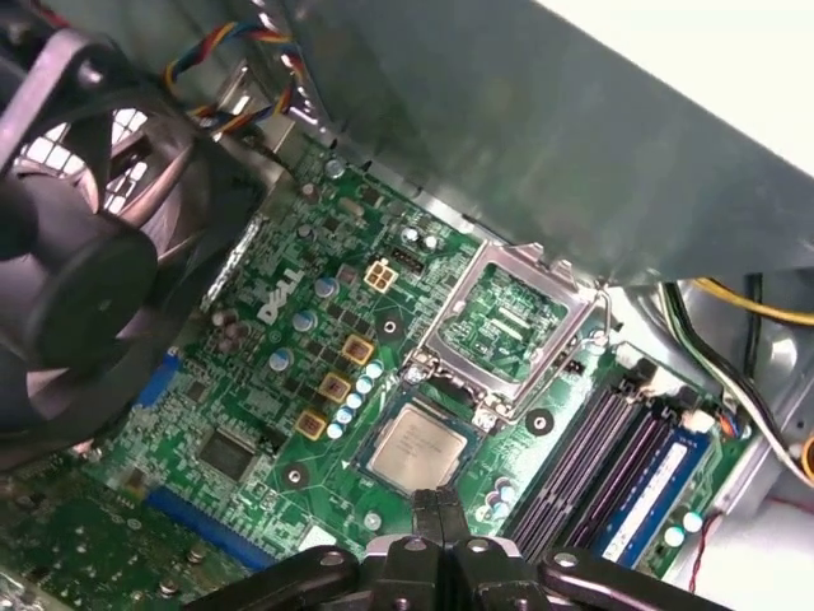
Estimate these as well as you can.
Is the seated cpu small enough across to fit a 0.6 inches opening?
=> no
